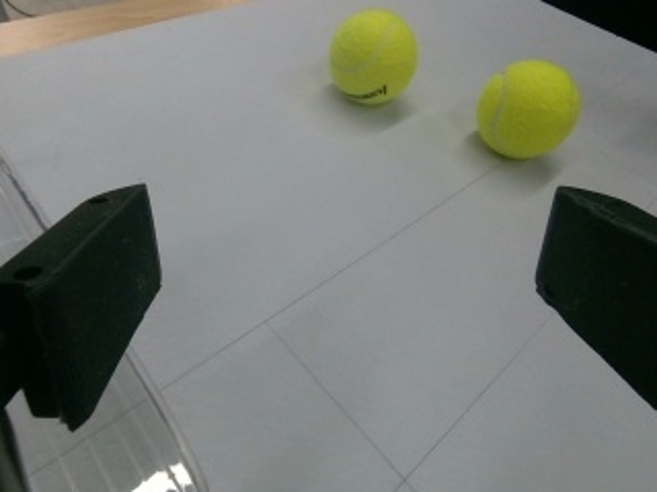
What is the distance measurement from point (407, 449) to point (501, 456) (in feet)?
0.14

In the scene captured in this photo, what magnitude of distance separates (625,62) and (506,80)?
0.933 feet

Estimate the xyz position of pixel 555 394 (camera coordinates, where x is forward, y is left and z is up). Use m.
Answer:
(0.215, -0.109, -0.072)

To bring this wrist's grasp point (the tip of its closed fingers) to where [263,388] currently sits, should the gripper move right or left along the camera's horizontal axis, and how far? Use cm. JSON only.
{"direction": "left", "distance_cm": 3.1}

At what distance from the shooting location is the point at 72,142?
27.7 centimetres

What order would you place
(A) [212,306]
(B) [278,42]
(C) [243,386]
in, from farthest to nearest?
(B) [278,42] → (A) [212,306] → (C) [243,386]

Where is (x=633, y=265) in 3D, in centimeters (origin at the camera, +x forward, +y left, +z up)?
(7.4, -5.0, -0.3)

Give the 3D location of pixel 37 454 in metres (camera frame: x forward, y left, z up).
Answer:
(0.164, 0.109, -0.078)

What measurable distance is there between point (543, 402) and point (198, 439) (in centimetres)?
15.7

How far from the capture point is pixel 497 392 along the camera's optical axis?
0.692 ft

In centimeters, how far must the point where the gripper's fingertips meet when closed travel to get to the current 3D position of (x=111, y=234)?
5.1

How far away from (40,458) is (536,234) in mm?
284

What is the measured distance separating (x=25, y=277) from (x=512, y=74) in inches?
12.21

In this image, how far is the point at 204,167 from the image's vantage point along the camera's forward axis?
0.28m

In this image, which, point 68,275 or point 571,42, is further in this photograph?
point 571,42

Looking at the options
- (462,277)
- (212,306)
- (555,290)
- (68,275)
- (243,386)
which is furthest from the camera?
(462,277)

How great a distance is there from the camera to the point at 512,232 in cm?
28.4

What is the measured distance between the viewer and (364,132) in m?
0.33

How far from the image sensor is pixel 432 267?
25.5 centimetres

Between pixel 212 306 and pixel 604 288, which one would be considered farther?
pixel 212 306

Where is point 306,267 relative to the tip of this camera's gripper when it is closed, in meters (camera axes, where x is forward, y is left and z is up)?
(0.133, 0.014, -0.016)

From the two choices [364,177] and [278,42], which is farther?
[278,42]

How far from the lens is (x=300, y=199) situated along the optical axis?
27.3 cm

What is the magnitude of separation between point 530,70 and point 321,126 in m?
0.14

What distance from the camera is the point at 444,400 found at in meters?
0.20

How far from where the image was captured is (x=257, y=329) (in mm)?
212

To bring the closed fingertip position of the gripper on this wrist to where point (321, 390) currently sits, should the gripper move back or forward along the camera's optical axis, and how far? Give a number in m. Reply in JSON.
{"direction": "forward", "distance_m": 0.090}
